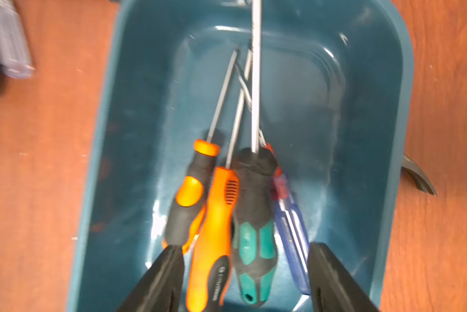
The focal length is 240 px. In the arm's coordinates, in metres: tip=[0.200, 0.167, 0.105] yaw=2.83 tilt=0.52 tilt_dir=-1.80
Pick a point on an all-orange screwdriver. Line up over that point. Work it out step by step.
All-orange screwdriver: at (213, 246)
Where the gripper would land: (256, 210)
Offset right in the image: about -0.029 m
Offset up in the image: about -0.021 m
Image right, in the arm's axes = (cos(yaw), sin(yaw)) = (cos(2.83), sin(2.83)) = (-0.952, 0.307)
Image up, in the arm's axes = (-sin(yaw), cos(yaw)) = (-0.307, -0.952)
Move = offset right * image right + offset up * image up = -0.029 * (-0.952, 0.307) + (-0.021) * (-0.307, -0.952) = (0.034, 0.011) m
Target = tip + move = (0.200, 0.167) + (0.034, 0.011) = (0.234, 0.178) m
Distance to move = sqrt(0.034^2 + 0.011^2) = 0.036 m
Lined up already (within 0.02 m)? 0.036 >= 0.02, so no
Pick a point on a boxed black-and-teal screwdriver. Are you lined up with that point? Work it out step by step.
Boxed black-and-teal screwdriver: at (253, 232)
Where the gripper would land: (256, 210)
Offset right in the image: about -0.002 m
Offset up in the image: about -0.012 m
Image right, in the arm's axes = (cos(yaw), sin(yaw)) = (cos(2.83), sin(2.83)) = (-0.952, 0.307)
Image up, in the arm's axes = (-sin(yaw), cos(yaw)) = (-0.307, -0.952)
Move = offset right * image right + offset up * image up = -0.002 * (-0.952, 0.307) + (-0.012) * (-0.307, -0.952) = (0.006, 0.011) m
Target = tip + move = (0.200, 0.167) + (0.006, 0.011) = (0.206, 0.178) m
Distance to move = sqrt(0.006^2 + 0.011^2) = 0.013 m
Lined up (within 0.02 m)? 0.013 < 0.02, so yes
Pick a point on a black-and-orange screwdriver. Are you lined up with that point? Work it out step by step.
Black-and-orange screwdriver: at (188, 200)
Where the gripper would land: (256, 210)
Offset right in the image: about -0.048 m
Offset up in the image: about 0.003 m
Image right, in the arm's axes = (cos(yaw), sin(yaw)) = (cos(2.83), sin(2.83)) = (-0.952, 0.307)
Image up, in the arm's axes = (-sin(yaw), cos(yaw)) = (-0.307, -0.952)
Move = offset right * image right + offset up * image up = -0.048 * (-0.952, 0.307) + 0.003 * (-0.307, -0.952) = (0.045, -0.018) m
Target = tip + move = (0.200, 0.167) + (0.045, -0.018) = (0.245, 0.149) m
Distance to move = sqrt(0.045^2 + (-0.018)^2) = 0.048 m
Lined up (within 0.02 m)? 0.048 >= 0.02, so no
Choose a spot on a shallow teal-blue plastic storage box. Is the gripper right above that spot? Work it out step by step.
Shallow teal-blue plastic storage box: at (395, 58)
Where the gripper would land: (256, 210)
Offset right in the image: about 0.074 m
Offset up in the image: about 0.086 m
Image right, in the arm's axes = (cos(yaw), sin(yaw)) = (cos(2.83), sin(2.83)) = (-0.952, 0.307)
Image up, in the arm's axes = (-sin(yaw), cos(yaw)) = (-0.307, -0.952)
Move = offset right * image right + offset up * image up = 0.074 * (-0.952, 0.307) + 0.086 * (-0.307, -0.952) = (-0.097, -0.059) m
Target = tip + move = (0.200, 0.167) + (-0.097, -0.059) = (0.103, 0.108) m
Distance to move = sqrt((-0.097)^2 + (-0.059)^2) = 0.114 m
Lined up (within 0.02 m)? 0.114 >= 0.02, so no
